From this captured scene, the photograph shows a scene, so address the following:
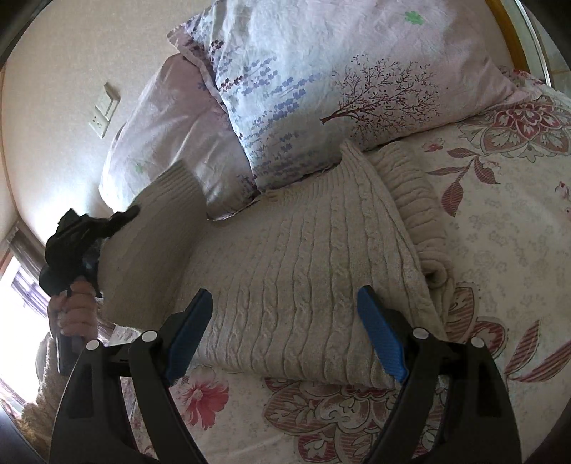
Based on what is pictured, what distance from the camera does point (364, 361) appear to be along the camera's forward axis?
0.288ft

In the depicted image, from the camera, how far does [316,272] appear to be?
0.143 metres

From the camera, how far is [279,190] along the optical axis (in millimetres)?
306

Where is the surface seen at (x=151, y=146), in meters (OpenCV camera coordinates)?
(-0.245, -0.156, 0.326)

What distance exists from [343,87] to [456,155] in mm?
134

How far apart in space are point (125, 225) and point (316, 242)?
0.700 ft

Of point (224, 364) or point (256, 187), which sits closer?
point (224, 364)

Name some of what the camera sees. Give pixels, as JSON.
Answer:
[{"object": "cream cable-knit sweater", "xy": [314, 271]}, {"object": "floral bedspread", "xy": [500, 232]}, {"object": "wall switch", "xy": [104, 107]}]

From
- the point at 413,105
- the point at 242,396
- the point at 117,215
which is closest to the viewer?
the point at 242,396

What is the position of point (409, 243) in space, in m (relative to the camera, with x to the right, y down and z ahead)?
(0.070, 0.006, 0.110)

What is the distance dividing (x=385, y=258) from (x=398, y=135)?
173 mm

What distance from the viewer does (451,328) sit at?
0.081m

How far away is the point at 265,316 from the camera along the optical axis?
0.144 m

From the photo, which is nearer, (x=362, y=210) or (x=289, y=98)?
(x=362, y=210)

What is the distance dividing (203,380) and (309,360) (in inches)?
4.91

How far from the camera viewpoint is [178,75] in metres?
0.276

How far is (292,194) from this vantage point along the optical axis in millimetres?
266

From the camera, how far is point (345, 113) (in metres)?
0.208
